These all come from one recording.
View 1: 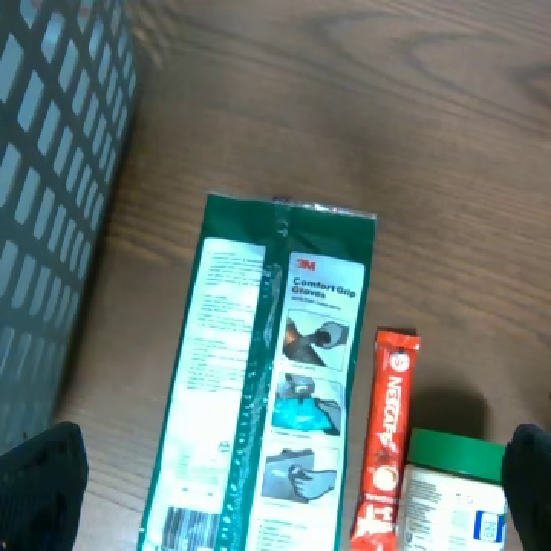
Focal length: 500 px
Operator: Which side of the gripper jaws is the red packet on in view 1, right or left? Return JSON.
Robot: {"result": "right"}
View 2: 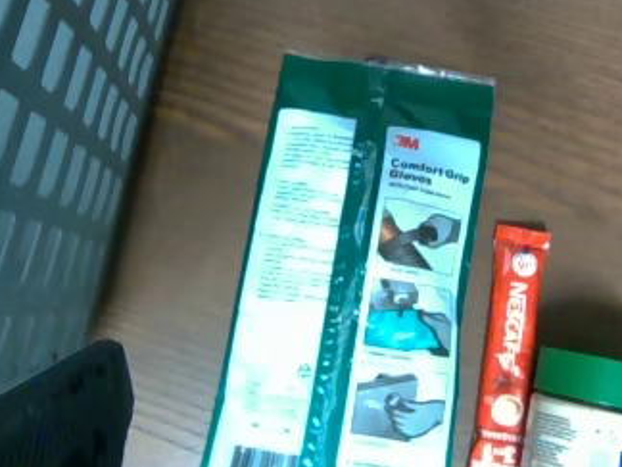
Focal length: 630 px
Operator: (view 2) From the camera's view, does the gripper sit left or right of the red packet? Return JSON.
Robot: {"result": "left"}
